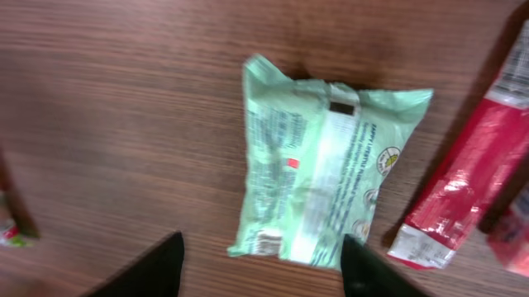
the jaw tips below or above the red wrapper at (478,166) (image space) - below
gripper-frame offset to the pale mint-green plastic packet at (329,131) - right by 1.1 inches / up by 1.2 inches / forward by 1.4 inches
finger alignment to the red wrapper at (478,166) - right by 4.3 inches / up by 0.3 inches
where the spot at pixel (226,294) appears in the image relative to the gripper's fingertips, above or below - below
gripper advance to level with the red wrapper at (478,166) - 1.8 inches
